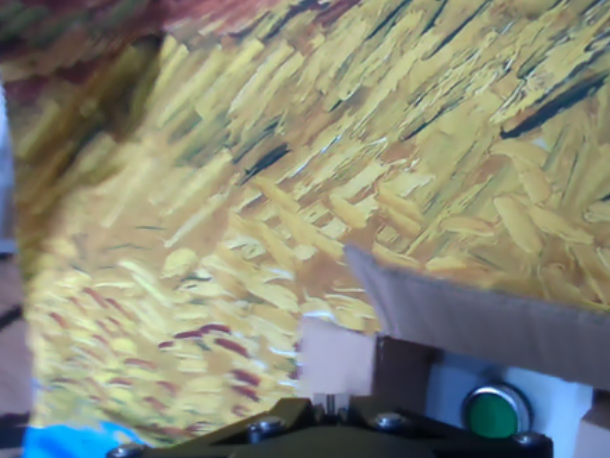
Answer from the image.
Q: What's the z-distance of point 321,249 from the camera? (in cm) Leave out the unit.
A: 42.5
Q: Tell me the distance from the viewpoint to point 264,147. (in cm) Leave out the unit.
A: 45.0
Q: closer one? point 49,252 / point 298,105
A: point 298,105
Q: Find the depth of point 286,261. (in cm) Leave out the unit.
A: 44.1
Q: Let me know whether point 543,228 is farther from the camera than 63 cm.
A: no
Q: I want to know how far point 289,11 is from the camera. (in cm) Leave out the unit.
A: 43.6
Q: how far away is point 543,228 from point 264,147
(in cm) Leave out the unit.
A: 20.2
